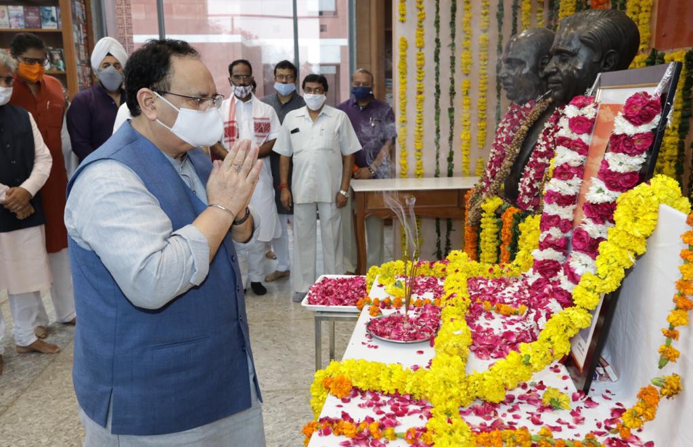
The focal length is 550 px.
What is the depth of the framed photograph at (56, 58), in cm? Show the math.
Opposite edges: (56, 48), (56, 71)
True size ≈ 27.3 cm
Apparent size = 71 - 48 = 23 px
Depth = focal length * true size / apparent size = 550 * 27.3 / 23 = 652.8 cm
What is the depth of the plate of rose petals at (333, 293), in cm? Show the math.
Opposite edges: (307, 293), (366, 294)
True size ≈ 28.8 cm
Apparent size = sqrt((366 - 307)^2 + (294 - 293)^2) = 59 px
Depth = focal length * true size / apparent size = 550 * 28.8 / 59 = 268.5 cm
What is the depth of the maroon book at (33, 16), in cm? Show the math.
Opposite edges: (31, 6), (31, 28)
True size ≈ 25.9 cm
Apparent size = 28 - 6 = 22 px
Depth = focal length * true size / apparent size = 550 * 25.9 / 22 = 647.5 cm
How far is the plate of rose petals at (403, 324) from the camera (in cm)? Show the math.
Opposite edges: (366, 331), (440, 312)
True size ≈ 25.2 cm
Apparent size = sqrt((440 - 366)^2 + (331 - 312)^2) = 76 px
Depth = focal length * true size / apparent size = 550 * 25.2 / 76 = 182.4 cm
